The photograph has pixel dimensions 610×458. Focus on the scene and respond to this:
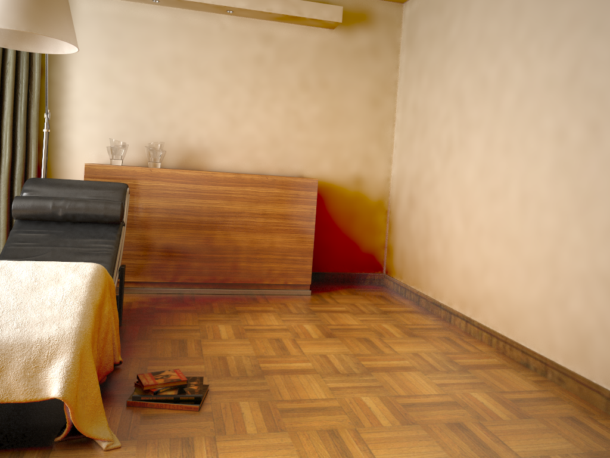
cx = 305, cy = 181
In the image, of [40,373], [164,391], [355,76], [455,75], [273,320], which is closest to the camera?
[40,373]

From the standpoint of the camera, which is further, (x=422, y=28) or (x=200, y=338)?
(x=422, y=28)

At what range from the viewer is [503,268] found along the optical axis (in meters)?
3.03

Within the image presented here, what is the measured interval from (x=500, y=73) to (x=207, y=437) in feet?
8.35

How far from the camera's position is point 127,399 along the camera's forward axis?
81.7 inches

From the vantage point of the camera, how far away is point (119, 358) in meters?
2.37

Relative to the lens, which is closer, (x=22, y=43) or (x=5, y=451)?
(x=5, y=451)

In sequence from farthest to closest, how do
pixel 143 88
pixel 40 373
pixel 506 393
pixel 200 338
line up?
pixel 143 88, pixel 200 338, pixel 506 393, pixel 40 373

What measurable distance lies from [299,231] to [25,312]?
7.93ft

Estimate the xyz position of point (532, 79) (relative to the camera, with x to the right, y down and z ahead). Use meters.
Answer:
(1.25, -0.56, 2.88)

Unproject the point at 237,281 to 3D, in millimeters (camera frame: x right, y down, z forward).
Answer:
(-502, 738, 3903)

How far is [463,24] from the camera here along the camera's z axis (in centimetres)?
362

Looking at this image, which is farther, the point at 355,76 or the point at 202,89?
the point at 355,76

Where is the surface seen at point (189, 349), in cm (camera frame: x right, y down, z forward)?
(-59, 85, 269)

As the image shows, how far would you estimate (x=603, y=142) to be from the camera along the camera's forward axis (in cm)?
237

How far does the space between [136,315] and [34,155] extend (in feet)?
4.72

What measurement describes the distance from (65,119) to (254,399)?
9.18 ft

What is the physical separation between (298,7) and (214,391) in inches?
118

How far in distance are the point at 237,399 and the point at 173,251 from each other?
1.82 m

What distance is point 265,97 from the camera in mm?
4355

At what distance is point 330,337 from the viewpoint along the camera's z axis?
303 cm

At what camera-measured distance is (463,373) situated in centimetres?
262

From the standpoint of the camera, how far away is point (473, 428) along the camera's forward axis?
2030mm
